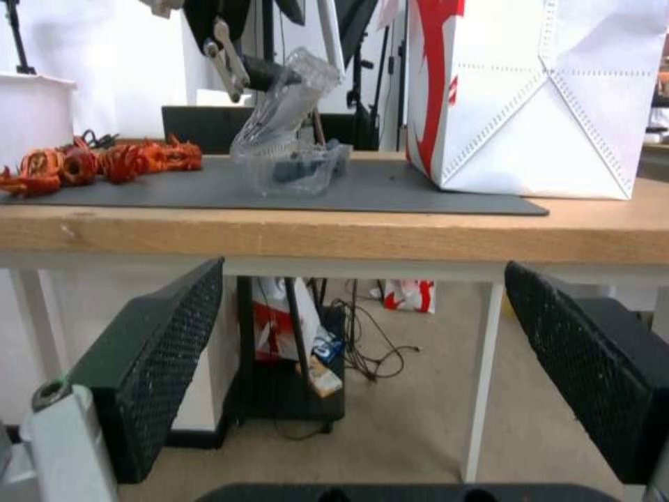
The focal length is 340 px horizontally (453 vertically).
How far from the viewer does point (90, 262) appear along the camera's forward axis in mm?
283

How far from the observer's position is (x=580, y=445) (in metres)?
1.16

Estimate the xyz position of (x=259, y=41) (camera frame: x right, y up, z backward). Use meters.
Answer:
(-0.309, 0.639, -1.345)

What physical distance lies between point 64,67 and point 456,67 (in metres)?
1.01

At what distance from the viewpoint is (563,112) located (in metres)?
0.34

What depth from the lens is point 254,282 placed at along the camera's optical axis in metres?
1.22

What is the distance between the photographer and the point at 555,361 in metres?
0.10

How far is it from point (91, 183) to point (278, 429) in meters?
0.97

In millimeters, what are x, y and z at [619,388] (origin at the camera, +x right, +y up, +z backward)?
(63, -22, -74)

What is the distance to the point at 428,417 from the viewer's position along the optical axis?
4.120ft

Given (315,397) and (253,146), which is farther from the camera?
(315,397)

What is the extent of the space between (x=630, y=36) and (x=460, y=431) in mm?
1098

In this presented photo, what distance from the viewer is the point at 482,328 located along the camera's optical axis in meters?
0.94

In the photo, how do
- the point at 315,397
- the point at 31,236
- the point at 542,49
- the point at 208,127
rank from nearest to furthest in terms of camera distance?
the point at 31,236, the point at 542,49, the point at 208,127, the point at 315,397

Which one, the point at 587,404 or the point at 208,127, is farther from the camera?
the point at 208,127

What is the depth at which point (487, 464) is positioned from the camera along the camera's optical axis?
1083 millimetres

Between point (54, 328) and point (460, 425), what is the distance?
134.3 centimetres

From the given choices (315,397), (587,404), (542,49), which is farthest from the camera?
(315,397)

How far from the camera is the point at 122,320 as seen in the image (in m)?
0.08

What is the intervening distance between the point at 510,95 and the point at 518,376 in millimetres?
1388

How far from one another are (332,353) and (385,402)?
0.857 feet

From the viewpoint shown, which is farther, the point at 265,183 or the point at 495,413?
the point at 495,413

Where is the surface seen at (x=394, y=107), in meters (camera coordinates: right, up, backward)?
(0.445, 0.836, -2.562)
